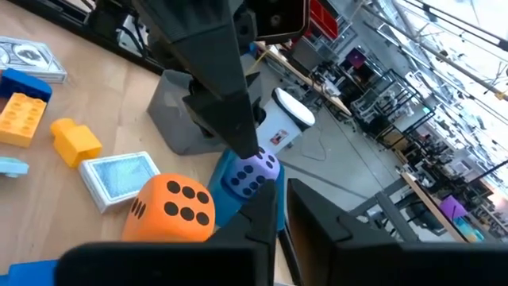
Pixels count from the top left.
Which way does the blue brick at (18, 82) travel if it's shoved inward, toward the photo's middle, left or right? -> Right.
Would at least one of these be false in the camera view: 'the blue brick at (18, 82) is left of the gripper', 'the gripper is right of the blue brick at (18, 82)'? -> No.
